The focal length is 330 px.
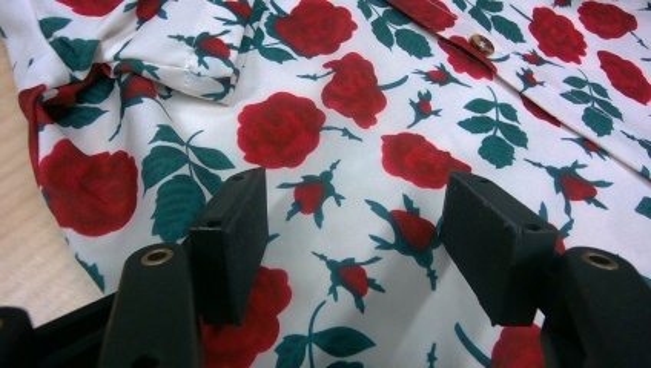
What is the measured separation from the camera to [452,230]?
9.2cm

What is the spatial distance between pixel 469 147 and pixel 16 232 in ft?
0.501

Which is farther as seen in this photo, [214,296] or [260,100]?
[260,100]

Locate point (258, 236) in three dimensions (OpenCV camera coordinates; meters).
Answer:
(-0.017, 0.014, 0.086)

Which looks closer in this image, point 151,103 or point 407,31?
point 151,103

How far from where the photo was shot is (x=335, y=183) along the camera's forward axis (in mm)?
116

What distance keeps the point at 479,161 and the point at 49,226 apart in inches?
5.75

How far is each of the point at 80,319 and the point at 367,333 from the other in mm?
71

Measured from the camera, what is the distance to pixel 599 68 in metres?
0.161

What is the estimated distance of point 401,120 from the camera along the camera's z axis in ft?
0.428

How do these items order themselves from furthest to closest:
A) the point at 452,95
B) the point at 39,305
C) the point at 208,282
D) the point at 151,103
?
the point at 452,95 > the point at 151,103 > the point at 39,305 > the point at 208,282

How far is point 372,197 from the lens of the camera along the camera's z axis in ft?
0.375

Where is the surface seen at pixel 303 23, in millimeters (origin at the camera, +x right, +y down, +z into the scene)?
(-10, -70, 144)

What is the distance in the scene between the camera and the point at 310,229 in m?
0.109

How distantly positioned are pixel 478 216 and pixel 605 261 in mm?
25

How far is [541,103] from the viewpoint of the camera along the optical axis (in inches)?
5.67

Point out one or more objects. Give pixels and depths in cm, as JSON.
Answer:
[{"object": "folded sleeve", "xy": [145, 52], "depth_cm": 11.7}, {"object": "brown button", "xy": [482, 43], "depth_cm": 15.4}]

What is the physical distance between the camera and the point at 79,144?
4.29 inches
